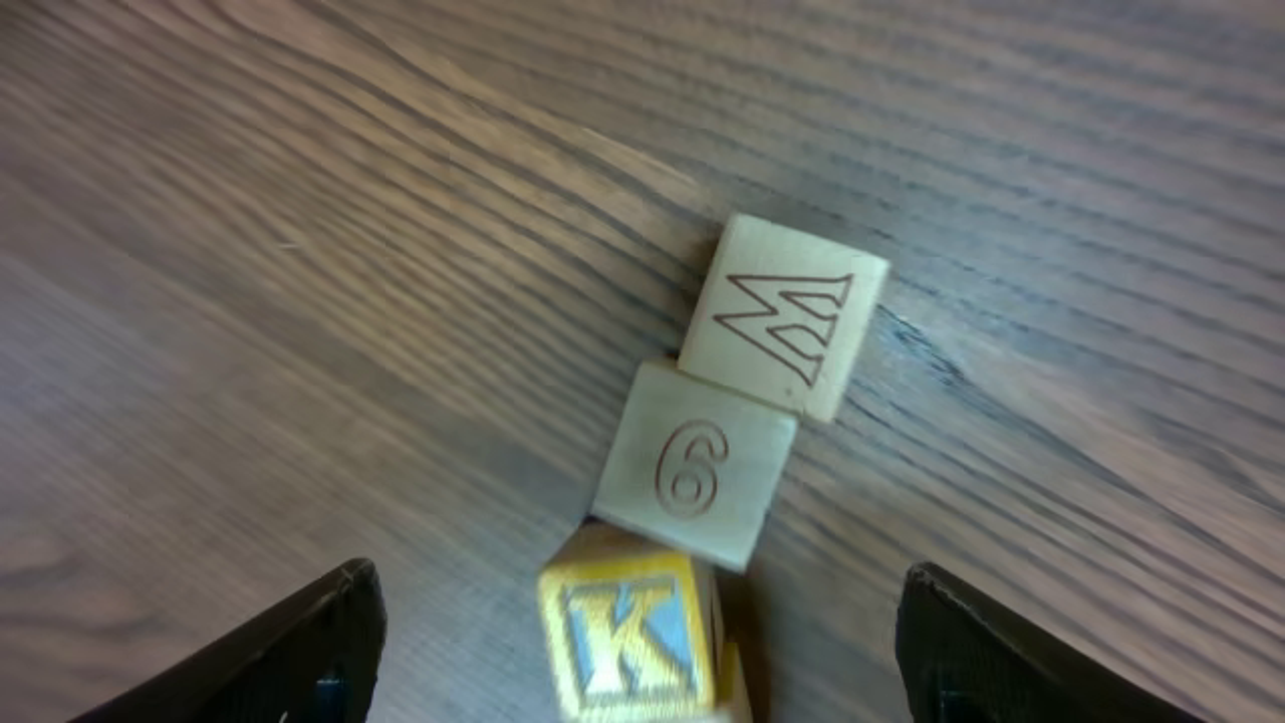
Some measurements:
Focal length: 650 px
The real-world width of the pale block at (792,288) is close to 2.9 centimetres.
